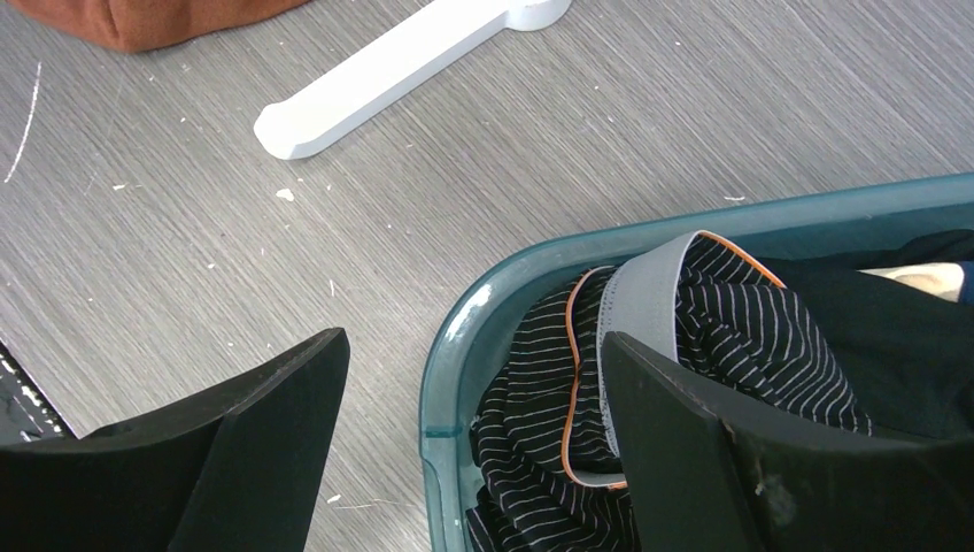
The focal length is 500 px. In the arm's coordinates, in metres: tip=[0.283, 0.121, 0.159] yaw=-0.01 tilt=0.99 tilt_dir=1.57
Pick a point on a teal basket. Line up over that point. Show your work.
Teal basket: pixel (874, 217)
Where the gripper would land: (474, 342)
Offset right in the image: about 0.173 m
Offset up in the image: about 0.054 m
Image right, in the arm's axes = (cos(yaw), sin(yaw)) = (cos(-0.01), sin(-0.01)) = (1.000, -0.010)
Image up, in the arm's axes = (-sin(yaw), cos(yaw)) = (0.010, 1.000)
Move = offset right * image right + offset up * image up = 0.173 * (1.000, -0.010) + 0.054 * (0.010, 1.000) = (0.174, 0.052) m
Goal = tip + move = (0.283, 0.121) + (0.174, 0.052) = (0.457, 0.173) m
Length of the move = sqrt(0.174^2 + 0.052^2) = 0.182 m
Lined up before moving (within 0.02 m)? 0.182 >= 0.02, so no
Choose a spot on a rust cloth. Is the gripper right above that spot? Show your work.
Rust cloth: pixel (130, 25)
Where the gripper would land: (474, 342)
Offset right in the image: about -0.201 m
Offset up in the image: about 0.181 m
Image right, in the arm's axes = (cos(yaw), sin(yaw)) = (cos(-0.01), sin(-0.01)) = (1.000, -0.010)
Image up, in the arm's axes = (-sin(yaw), cos(yaw)) = (0.010, 1.000)
Move = offset right * image right + offset up * image up = -0.201 * (1.000, -0.010) + 0.181 * (0.010, 1.000) = (-0.199, 0.183) m
Goal = tip + move = (0.283, 0.121) + (-0.199, 0.183) = (0.084, 0.304) m
Length of the move = sqrt((-0.199)^2 + 0.183^2) = 0.270 m
Lined up (within 0.02 m)? 0.270 >= 0.02, so no
